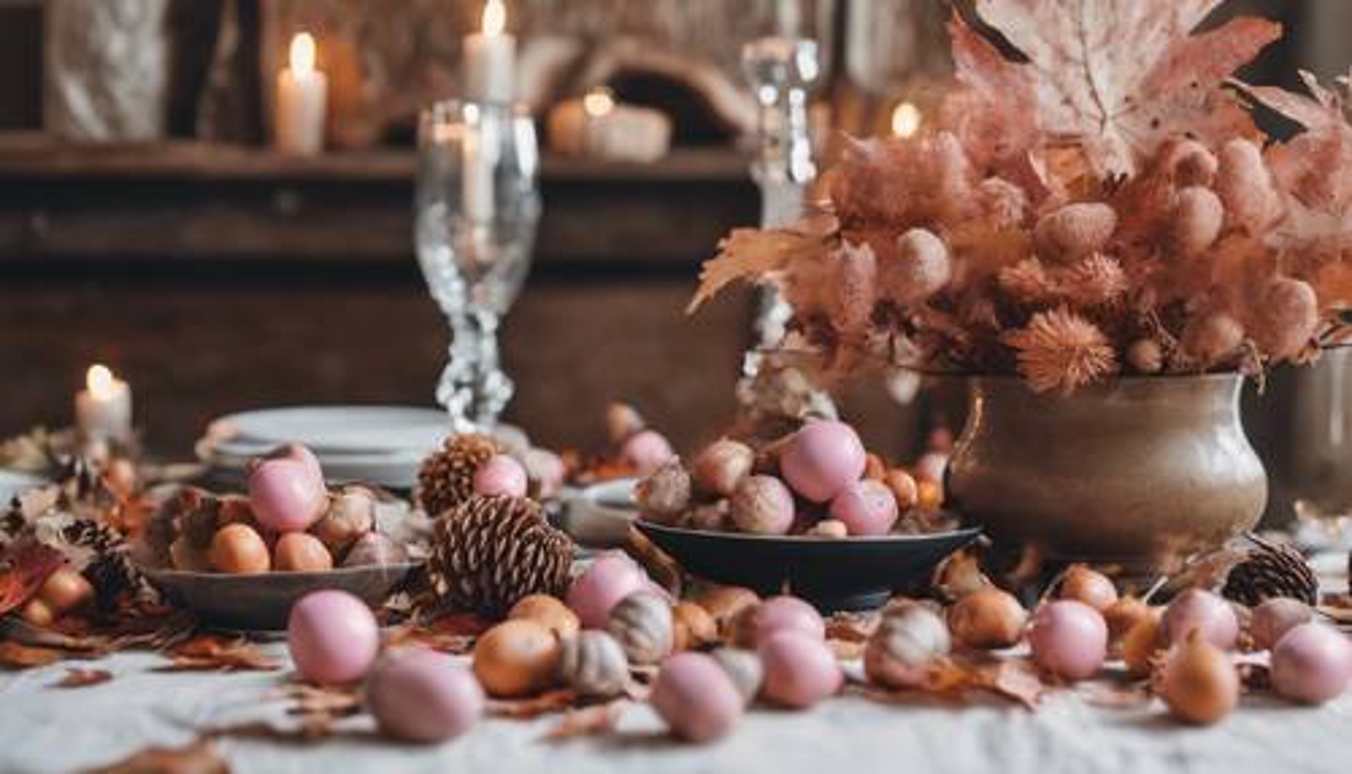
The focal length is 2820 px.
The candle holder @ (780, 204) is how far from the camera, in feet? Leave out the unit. 6.1
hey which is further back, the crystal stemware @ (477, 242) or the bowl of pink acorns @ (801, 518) crystal stemware
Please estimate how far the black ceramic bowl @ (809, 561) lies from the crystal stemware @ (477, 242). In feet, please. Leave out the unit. 2.2
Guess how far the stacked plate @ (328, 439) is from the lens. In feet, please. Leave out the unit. 5.7
